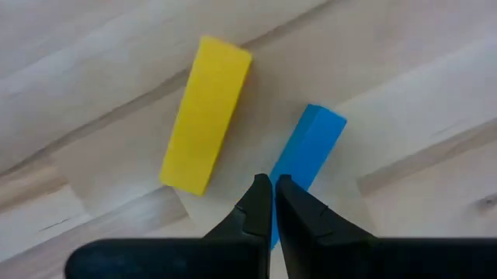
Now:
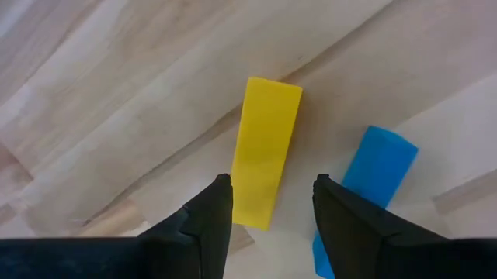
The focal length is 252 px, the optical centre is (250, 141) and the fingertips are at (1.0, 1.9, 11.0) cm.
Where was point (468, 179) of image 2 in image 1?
[392, 161]
